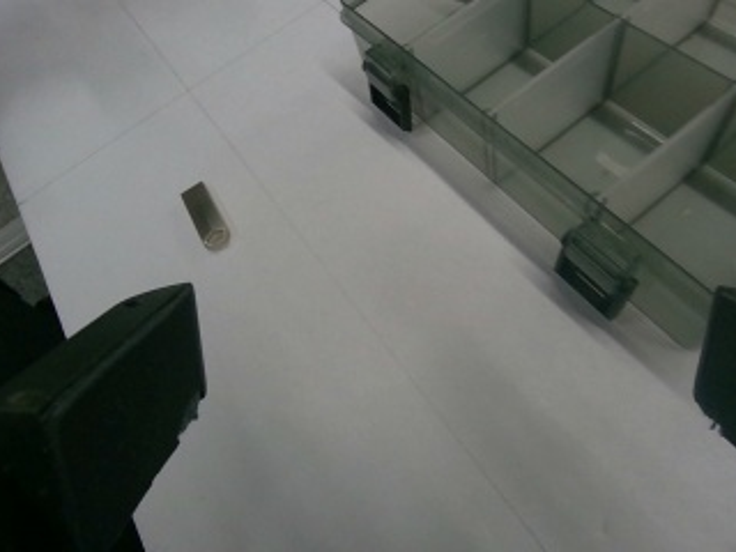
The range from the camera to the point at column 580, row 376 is 16cm.
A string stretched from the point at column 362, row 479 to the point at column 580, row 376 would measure 8cm.
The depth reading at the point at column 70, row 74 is 31cm.
